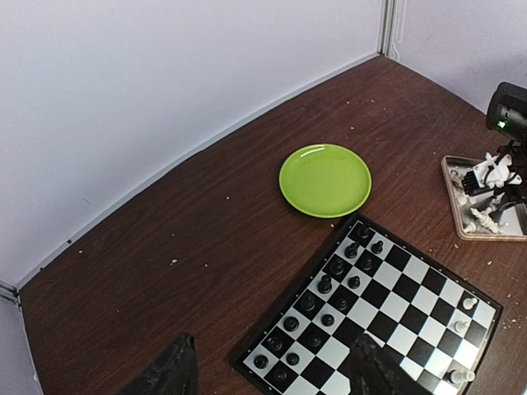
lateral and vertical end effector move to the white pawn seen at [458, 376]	23.4 cm to the right / 21.2 cm down
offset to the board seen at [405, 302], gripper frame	17.4 cm to the right / 16.2 cm down / 17.9 cm forward
